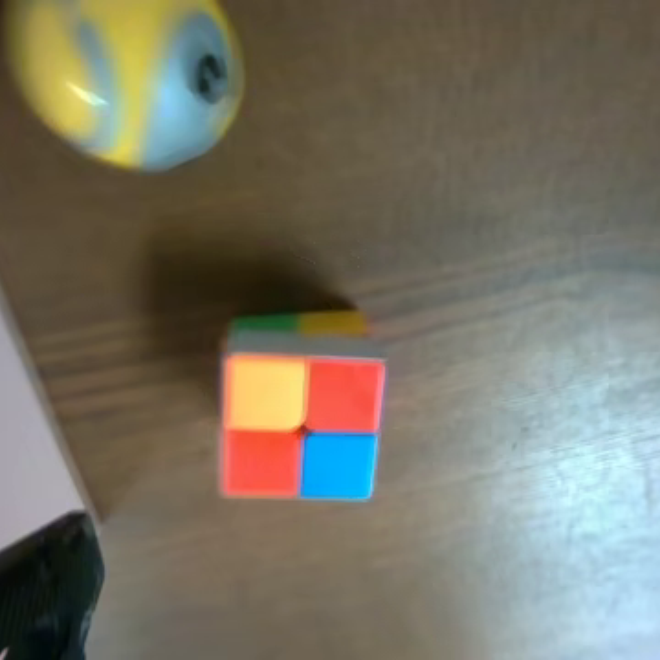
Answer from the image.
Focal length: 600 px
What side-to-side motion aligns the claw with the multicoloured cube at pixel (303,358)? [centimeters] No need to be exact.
2cm left.
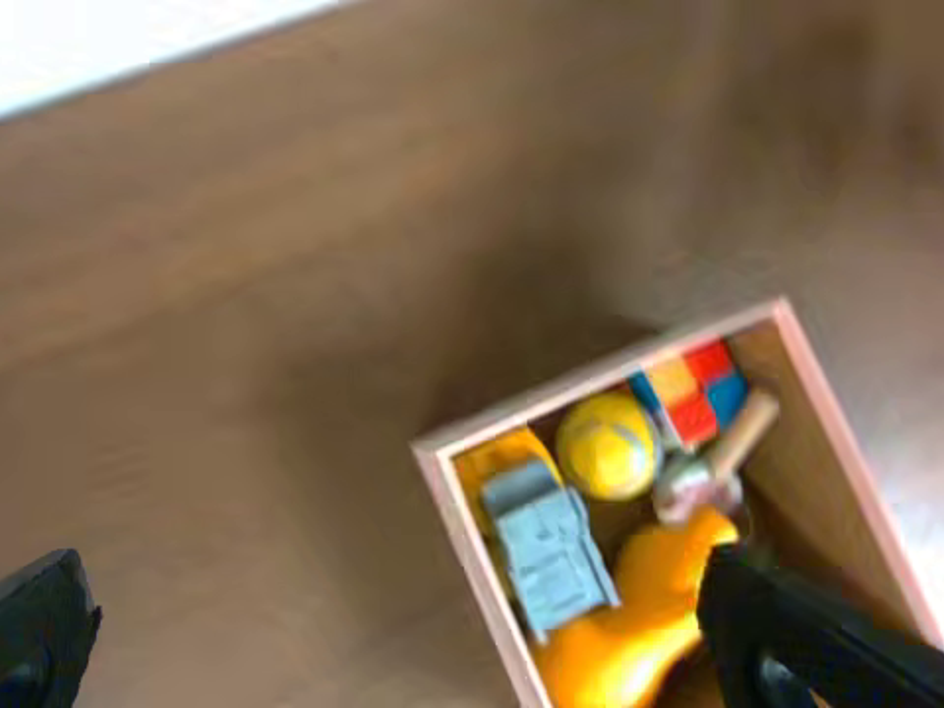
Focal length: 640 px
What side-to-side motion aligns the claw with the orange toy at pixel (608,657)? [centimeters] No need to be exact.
10cm right.
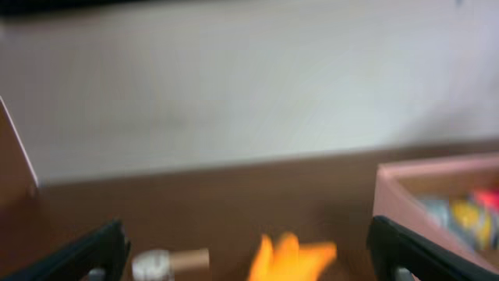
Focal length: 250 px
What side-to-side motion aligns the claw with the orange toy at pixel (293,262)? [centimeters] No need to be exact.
5cm right.
